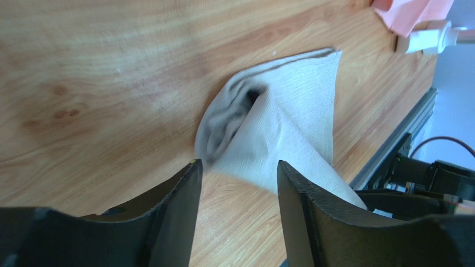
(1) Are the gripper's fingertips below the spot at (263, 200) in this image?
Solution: no
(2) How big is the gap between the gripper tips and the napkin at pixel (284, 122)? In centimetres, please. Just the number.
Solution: 8.0
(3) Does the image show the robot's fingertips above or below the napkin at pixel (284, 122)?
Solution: below
